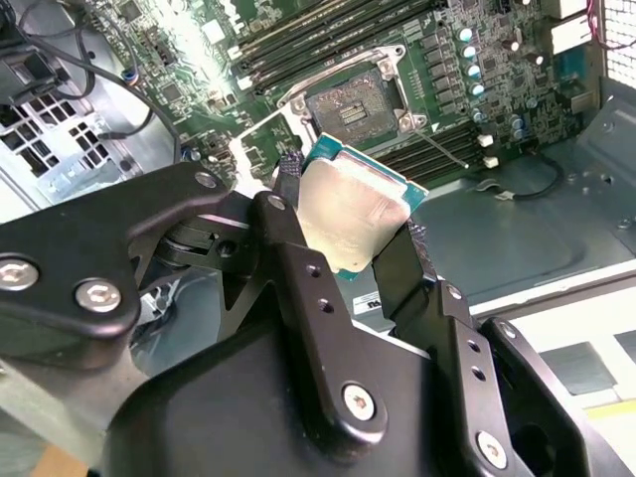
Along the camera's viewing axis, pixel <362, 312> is 271 millimeters out.
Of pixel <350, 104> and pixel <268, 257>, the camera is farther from pixel <350, 104>.
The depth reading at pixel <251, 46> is 278 millimeters.
